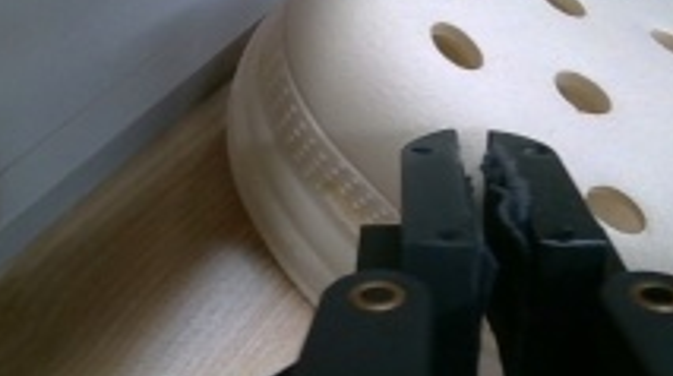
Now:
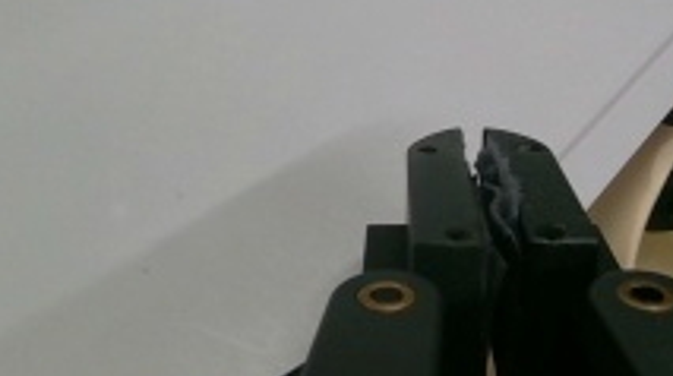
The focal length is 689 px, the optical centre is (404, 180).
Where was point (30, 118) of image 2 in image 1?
out of view
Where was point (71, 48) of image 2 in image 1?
out of view
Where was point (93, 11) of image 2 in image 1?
out of view
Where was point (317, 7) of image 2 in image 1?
out of view
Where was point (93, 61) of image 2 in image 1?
out of view
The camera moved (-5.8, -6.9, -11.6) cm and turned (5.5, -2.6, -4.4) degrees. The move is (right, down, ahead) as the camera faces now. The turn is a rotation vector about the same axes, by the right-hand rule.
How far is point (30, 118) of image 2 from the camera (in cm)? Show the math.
Same point in image 1: out of view, so can't triangulate
Depth by eye ≈ 10.3 cm
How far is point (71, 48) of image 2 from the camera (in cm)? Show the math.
Same point in image 1: out of view, so can't triangulate
Depth by eye ≈ 11.1 cm
